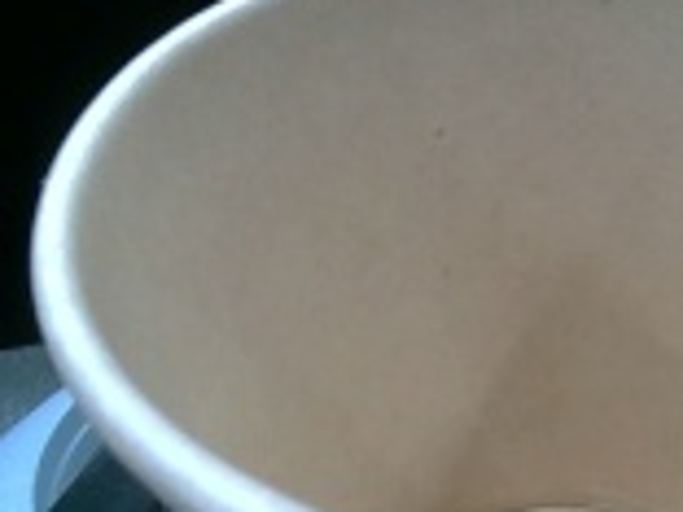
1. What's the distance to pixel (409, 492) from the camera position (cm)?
13.5
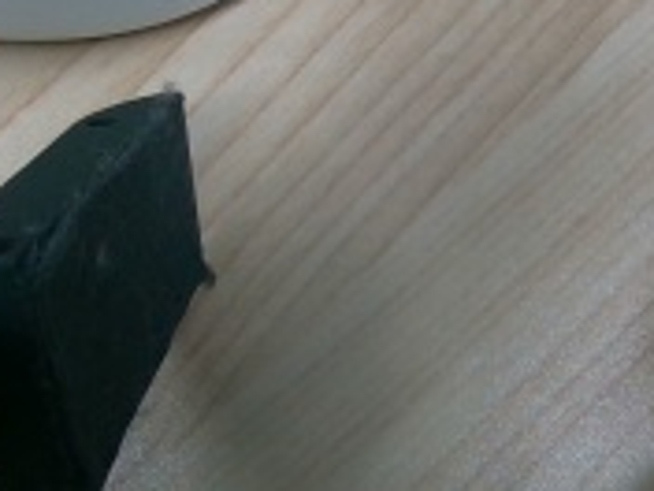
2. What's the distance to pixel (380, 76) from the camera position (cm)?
11.2
